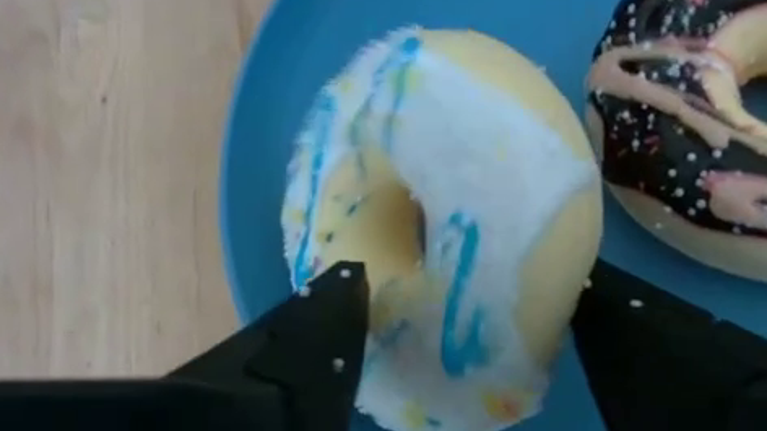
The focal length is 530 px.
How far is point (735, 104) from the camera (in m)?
0.105
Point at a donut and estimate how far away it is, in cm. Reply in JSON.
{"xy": [442, 187], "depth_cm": 8.8}
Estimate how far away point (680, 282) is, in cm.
11.9
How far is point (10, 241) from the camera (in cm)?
21.5
